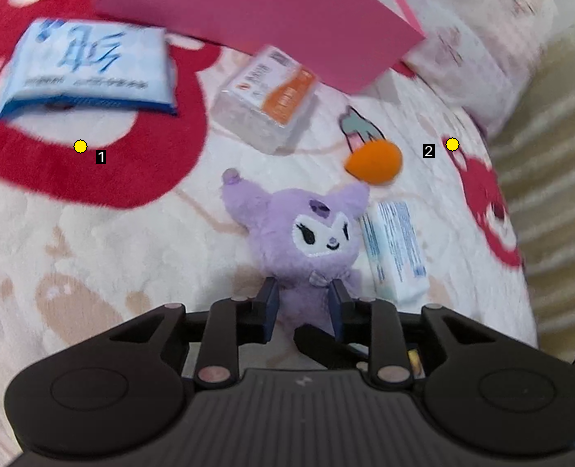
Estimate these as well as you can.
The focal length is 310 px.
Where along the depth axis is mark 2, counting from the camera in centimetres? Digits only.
41.3
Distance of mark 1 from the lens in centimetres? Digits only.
14.1
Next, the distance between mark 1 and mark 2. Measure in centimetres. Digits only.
47.3
